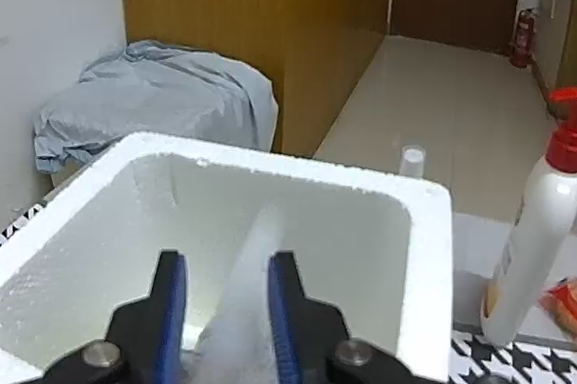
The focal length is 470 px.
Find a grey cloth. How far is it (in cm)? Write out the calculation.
Location: (162, 88)
Edges: (39, 112), (272, 89)
Span in the image = √((272 - 39)² + (112 - 89)²) = 234 px
Actual span ≈ 69.4 cm
Distance from the camera = focal length · actual span / span in the image = 470 · 69.4 / 234 = 139.4 cm
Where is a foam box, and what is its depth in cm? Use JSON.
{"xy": [370, 239], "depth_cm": 21.7}
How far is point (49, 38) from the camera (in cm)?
129.3
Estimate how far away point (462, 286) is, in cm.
35.5
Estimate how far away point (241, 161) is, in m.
0.241
